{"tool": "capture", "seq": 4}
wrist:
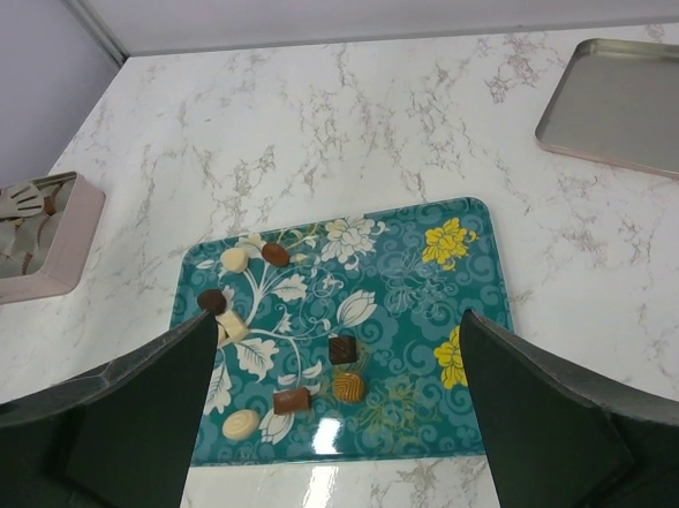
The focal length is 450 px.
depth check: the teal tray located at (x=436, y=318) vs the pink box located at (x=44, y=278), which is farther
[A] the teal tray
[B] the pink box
[B]
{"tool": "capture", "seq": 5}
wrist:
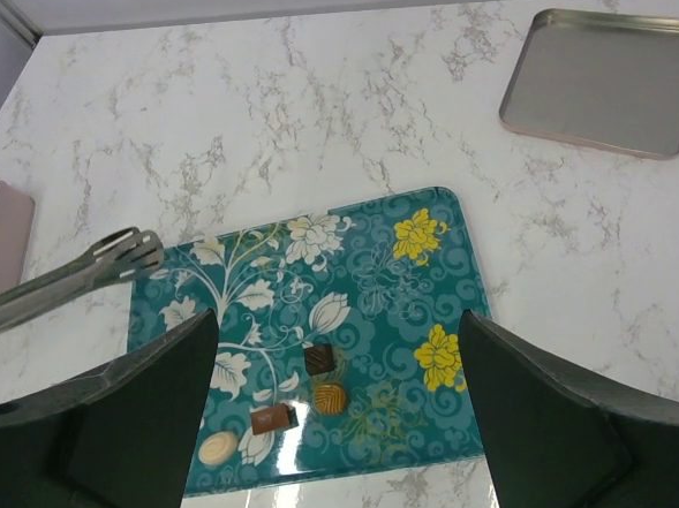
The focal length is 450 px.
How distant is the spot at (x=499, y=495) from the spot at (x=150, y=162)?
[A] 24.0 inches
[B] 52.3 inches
[A]
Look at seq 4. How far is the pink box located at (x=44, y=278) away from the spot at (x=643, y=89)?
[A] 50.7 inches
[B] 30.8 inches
[B]
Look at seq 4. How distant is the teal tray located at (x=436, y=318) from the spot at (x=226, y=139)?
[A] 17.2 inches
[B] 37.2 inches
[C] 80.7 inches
[A]
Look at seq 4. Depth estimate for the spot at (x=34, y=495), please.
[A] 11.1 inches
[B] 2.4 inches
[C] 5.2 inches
[B]
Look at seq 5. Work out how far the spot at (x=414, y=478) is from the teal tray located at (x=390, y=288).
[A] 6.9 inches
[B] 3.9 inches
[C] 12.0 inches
[A]
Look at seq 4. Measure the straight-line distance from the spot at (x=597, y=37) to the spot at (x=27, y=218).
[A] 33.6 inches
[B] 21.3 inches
[A]
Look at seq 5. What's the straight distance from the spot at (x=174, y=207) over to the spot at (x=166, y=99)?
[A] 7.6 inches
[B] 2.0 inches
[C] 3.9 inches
[A]
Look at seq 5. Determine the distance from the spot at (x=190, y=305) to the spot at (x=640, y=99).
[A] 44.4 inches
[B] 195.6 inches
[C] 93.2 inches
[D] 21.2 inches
[D]
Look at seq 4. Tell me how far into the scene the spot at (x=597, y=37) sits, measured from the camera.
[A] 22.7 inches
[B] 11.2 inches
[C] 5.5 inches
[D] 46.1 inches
[A]
